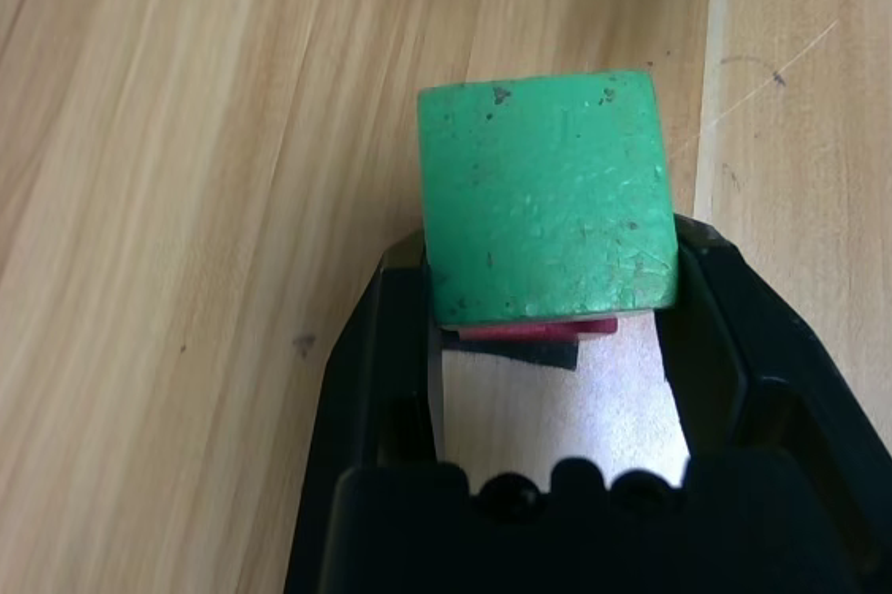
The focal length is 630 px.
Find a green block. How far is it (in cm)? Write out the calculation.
Position in the image: (548, 217)
Endpoints: (423, 207), (669, 189)
Apparent size = sqrt((669 - 423)**2 + (207 - 189)**2) = 247 px
Real size ~ 4.2 cm
Distance from the camera = focal length * real size / apparent size = 630 * 4.2 / 247 = 10.7 cm
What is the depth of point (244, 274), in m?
0.209
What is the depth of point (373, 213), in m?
0.213
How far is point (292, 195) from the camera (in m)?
0.215
